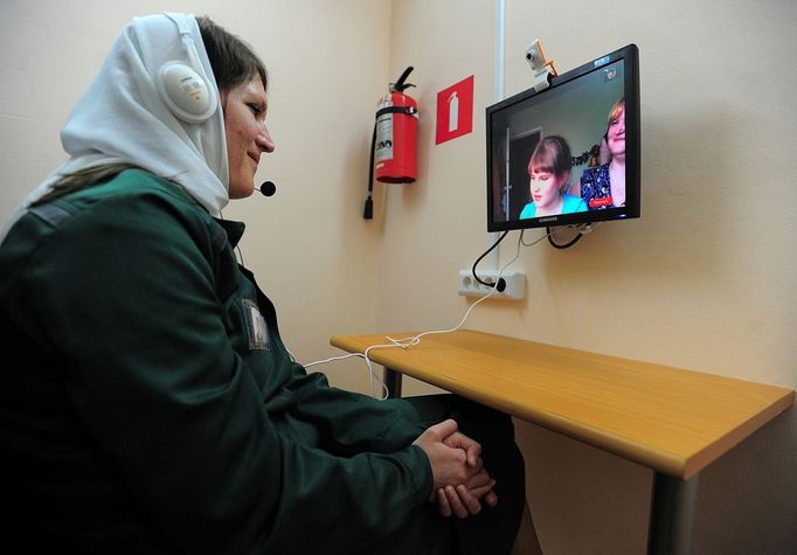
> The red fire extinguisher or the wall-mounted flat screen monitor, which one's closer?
the wall-mounted flat screen monitor
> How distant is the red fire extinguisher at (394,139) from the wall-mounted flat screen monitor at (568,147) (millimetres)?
around 698 millimeters
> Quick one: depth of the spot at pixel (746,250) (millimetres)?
around 862 millimeters
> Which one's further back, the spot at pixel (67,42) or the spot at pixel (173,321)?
the spot at pixel (67,42)
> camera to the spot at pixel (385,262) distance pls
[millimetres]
around 1840 millimeters
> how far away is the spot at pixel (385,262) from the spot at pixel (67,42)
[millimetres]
around 1125 millimeters
